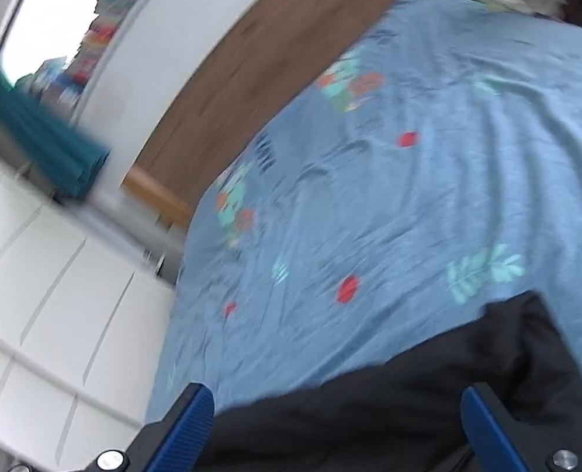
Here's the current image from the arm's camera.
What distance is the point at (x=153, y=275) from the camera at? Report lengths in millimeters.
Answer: 1715 mm
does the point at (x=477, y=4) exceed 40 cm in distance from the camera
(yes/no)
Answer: yes
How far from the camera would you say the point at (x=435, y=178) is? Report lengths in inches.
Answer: 18.5 in
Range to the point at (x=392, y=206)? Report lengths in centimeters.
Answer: 51.6 cm
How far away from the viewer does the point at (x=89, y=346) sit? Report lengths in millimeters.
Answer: 1236 mm
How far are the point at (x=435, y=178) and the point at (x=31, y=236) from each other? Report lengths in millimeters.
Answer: 1626 mm
